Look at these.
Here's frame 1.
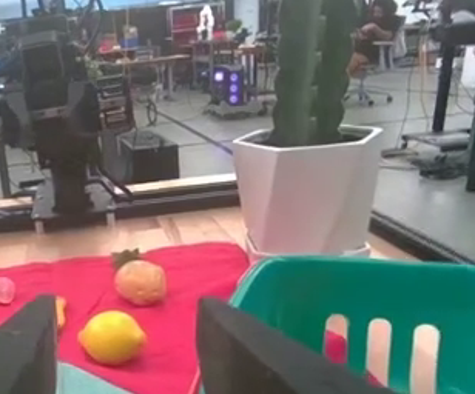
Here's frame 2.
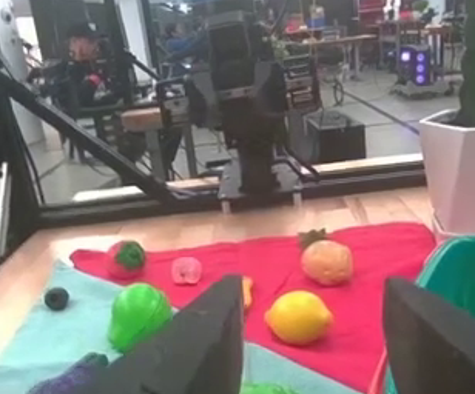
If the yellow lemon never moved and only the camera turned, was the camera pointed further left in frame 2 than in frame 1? Yes.
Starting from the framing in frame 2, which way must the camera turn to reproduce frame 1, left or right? Right.
